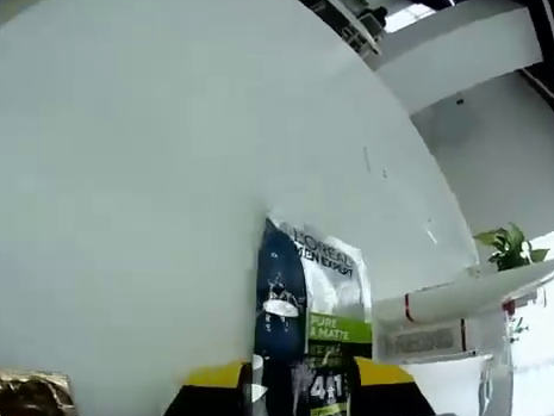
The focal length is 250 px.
What is the distance between the camera and the white round table at (118,184) in m?
Answer: ~0.113 m.
In this picture, how far from the camera is pixel (278,140) in m?
Answer: ~0.214 m.
how far away is the white round table at (118,184) from pixel (101,269)
I need it in m.
Answer: ~0.045 m.
What's the camera's distance to pixel (306,285) in m?
Answer: ~0.162 m.
Ranking pixel (447,298) and pixel (138,352) by distance from the camera, which comes out farther?
Answer: Pixel (447,298).
